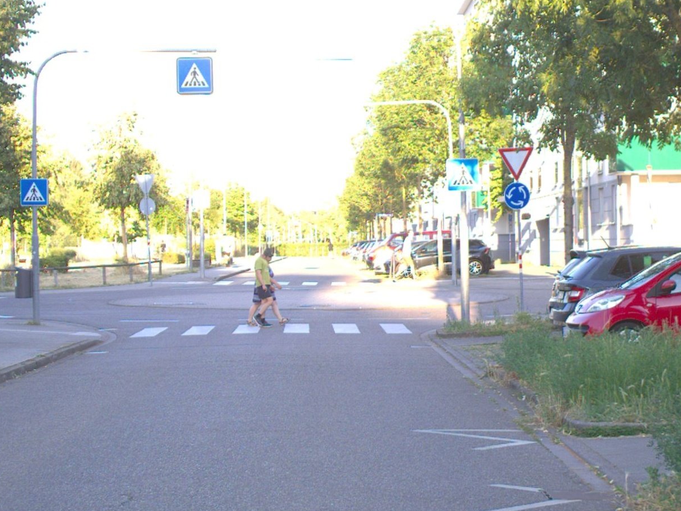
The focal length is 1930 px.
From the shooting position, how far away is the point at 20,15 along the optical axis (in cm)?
2879

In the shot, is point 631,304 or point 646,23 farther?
point 631,304

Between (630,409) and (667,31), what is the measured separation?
9493 millimetres

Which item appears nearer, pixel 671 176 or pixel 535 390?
pixel 535 390

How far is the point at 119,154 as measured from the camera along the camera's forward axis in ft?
242

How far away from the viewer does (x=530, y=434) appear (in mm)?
15932

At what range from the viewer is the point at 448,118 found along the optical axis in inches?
2865

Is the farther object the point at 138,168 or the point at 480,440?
the point at 138,168

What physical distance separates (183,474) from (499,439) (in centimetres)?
344

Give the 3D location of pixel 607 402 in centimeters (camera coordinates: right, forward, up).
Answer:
(226, 1634, -124)

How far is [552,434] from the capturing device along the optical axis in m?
15.9

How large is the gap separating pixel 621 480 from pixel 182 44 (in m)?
31.3

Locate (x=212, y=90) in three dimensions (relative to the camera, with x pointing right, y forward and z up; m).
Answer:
(-2.84, 42.96, 3.64)

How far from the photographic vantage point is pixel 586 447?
14.9 metres

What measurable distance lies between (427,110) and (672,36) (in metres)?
45.0

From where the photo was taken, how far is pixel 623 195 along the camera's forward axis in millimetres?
69618

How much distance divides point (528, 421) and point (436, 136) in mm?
52110

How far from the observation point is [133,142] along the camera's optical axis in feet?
241

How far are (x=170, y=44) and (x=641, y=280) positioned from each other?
64.7 ft

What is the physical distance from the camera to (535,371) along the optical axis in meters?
21.0

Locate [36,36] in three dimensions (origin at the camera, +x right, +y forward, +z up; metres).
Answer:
(-4.58, 29.19, 3.27)

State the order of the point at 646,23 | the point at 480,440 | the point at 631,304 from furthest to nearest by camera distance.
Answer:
the point at 631,304 > the point at 646,23 > the point at 480,440

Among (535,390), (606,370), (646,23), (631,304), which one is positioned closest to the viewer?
(606,370)
